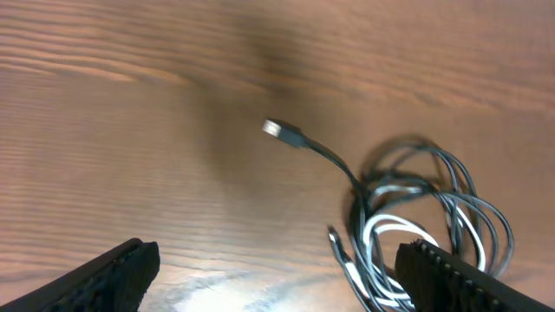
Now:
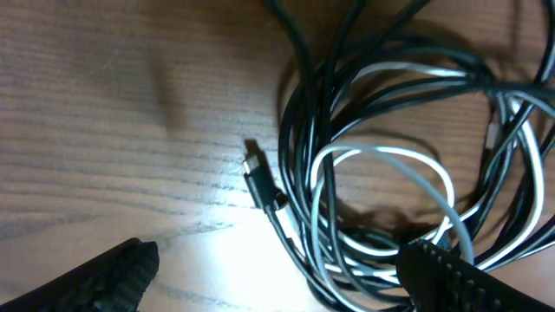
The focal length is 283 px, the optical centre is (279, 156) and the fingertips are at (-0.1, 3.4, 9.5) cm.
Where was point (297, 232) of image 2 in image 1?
[359, 277]
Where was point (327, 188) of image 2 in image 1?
[376, 246]
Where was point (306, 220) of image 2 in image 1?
[366, 267]
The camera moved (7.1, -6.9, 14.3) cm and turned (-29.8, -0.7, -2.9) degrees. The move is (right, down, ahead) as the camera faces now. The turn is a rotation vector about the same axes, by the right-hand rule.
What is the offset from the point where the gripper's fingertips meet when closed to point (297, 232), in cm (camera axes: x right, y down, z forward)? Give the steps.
Same point in image 1: (359, 277)
Lens distortion: small
Without the rotation = (359, 277) rotated by (29.8, 0.7, 2.9) degrees = (354, 127)
Disparity in y = 127 - 232 = -105 px
Pixels from centre = 127 - 156 = -29 px
Depth = (focal length * move down - pixels from centre * move ahead) / disparity = (283 * (-6.9) - (-29) * 14.3) / (-105) = (-1952.7 - (-414.7)) / (-105) = -1538 / (-105) = 14.6 cm
Right of the camera = (x - centre x) * depth / focal length = (297 - 279) * 14.6 / 283 = 0.9 cm
Down from the camera = (y - centre y) * depth / focal length = (232 - 156) * 14.6 / 283 = 3.9 cm
Offset = (right, down, depth) - fingertips = (0.9, 3.9, 14.6) - (-0.1, 3.4, 9.5) = (1.0, 0.5, 5.1) cm
Between the fingers? no
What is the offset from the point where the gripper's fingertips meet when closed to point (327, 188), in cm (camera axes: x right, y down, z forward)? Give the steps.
Same point in image 1: (376, 246)
Lens distortion: small
Without the rotation = (376, 246) rotated by (29.8, 0.7, 2.9) degrees = (376, 100)
Disparity in y = 100 - 188 = -88 px
Pixels from centre = 100 - 156 = -56 px
Depth = (focal length * move down - pixels from centre * move ahead) / disparity = (283 * (-6.9) - (-56) * 14.3) / (-88) = (-1952.7 - (-800.8)) / (-88) = -1151.9 / (-88) = 13.1 cm
Right of the camera = (x - centre x) * depth / focal length = (327 - 279) * 13.1 / 283 = 2.2 cm
Down from the camera = (y - centre y) * depth / focal length = (188 - 156) * 13.1 / 283 = 1.5 cm
Offset = (right, down, depth) - fingertips = (2.2, 1.5, 13.1) - (-0.1, 3.4, 9.5) = (2.3, -1.9, 3.6) cm
Between the fingers? no
